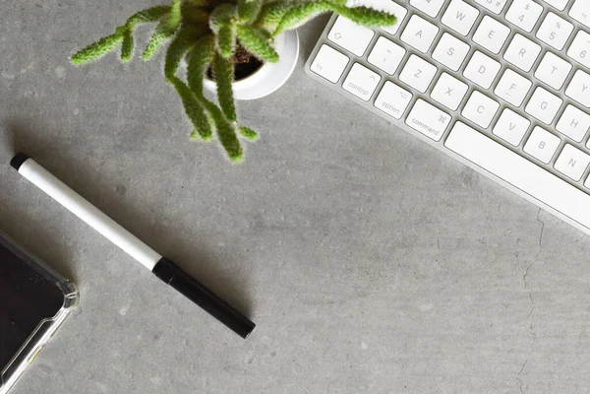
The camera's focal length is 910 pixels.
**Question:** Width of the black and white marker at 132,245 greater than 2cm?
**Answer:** No.

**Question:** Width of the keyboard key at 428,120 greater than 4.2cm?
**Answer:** No.

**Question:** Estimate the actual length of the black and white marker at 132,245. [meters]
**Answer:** 0.161m.

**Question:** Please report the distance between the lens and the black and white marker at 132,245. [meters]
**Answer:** 0.497m.

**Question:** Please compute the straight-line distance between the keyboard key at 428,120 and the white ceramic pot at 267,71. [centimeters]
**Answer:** 9.2cm.

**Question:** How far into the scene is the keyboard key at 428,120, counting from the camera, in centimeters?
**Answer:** 47.8cm.

